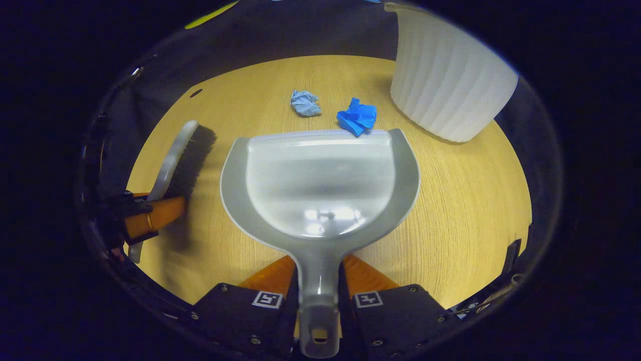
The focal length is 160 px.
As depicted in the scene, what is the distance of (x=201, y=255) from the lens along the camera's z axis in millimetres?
147

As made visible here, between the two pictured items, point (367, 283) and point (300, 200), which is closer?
point (367, 283)

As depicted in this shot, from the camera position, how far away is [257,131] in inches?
8.55

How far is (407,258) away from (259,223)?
0.164m

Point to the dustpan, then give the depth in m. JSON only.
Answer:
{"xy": [320, 180], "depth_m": 0.179}

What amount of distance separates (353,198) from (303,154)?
0.084 metres

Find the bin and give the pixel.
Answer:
(450,85)

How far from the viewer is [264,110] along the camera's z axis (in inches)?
9.26

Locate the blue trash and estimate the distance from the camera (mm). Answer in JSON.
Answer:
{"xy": [357, 116], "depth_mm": 185}

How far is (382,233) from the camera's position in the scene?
0.408ft

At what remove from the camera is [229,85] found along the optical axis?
29.6 centimetres

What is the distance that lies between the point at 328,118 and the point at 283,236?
0.620ft

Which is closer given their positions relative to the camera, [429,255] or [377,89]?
[429,255]

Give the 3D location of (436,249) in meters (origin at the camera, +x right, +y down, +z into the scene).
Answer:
(0.137, 0.088, 0.139)

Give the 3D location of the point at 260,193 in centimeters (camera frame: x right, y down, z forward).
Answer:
(-7.1, 1.2, 17.7)

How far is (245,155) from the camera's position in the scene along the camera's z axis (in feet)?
0.624

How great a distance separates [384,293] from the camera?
0.065m

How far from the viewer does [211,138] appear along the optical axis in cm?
22.0

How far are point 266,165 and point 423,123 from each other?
0.236 m
